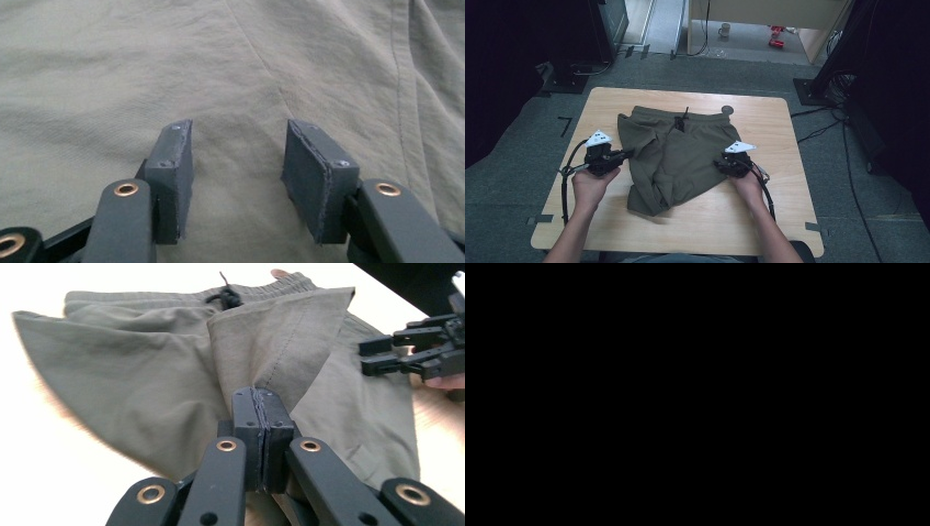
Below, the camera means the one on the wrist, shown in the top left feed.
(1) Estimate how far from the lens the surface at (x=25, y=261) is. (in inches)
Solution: 2 inches
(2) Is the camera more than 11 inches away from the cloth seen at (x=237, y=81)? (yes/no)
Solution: No
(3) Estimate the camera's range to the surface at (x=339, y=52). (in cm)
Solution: 17 centimeters
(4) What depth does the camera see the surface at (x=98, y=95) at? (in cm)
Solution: 15 centimeters
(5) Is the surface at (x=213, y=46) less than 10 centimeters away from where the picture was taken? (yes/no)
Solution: No
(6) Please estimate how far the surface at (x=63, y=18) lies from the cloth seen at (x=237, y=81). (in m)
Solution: 0.13 meters
